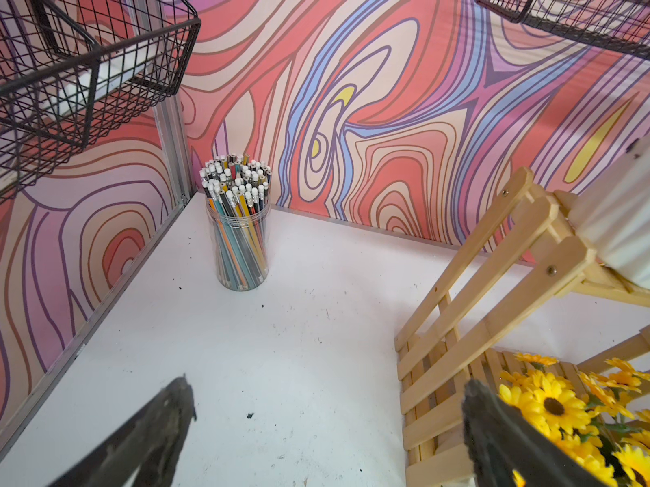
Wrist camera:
* **camera range to point column 217, row 35:** 42 centimeters
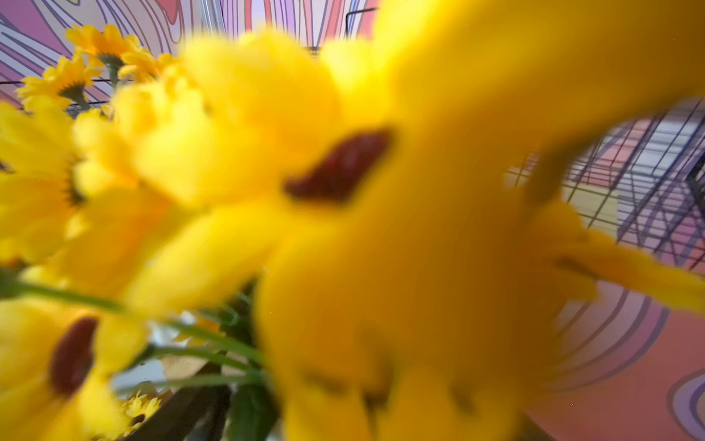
* **camera range to point column 176, row 416:** 6 centimeters
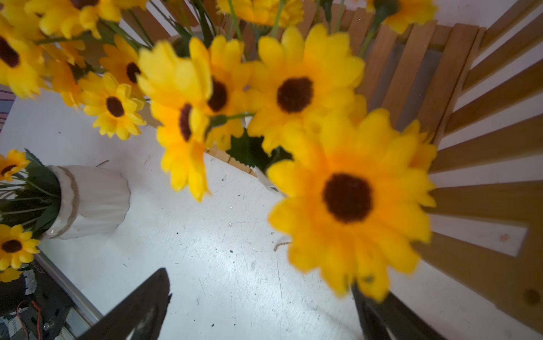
* **camera range to point column 263, row 222:** 23 centimeters
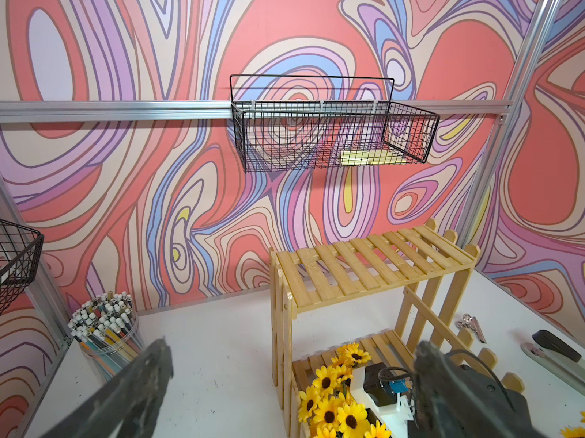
* **camera range to point column 520, row 223:** 73 centimeters
